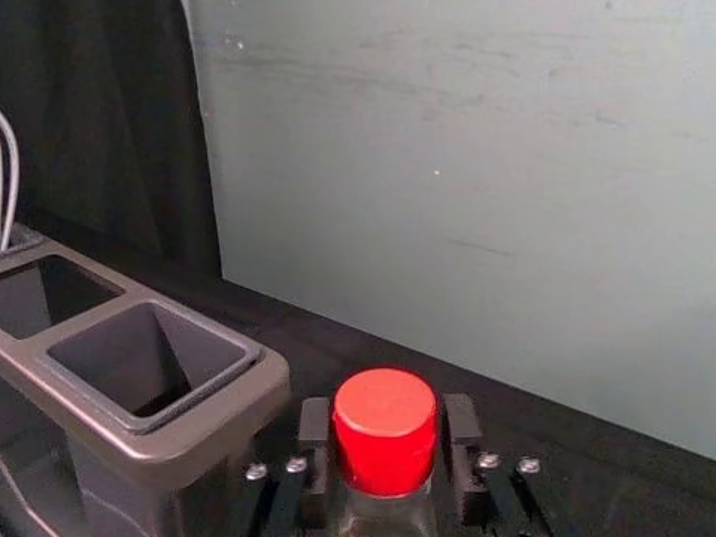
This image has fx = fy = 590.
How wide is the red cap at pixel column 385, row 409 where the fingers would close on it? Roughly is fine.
about 25mm
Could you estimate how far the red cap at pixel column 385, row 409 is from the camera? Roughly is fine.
about 150mm
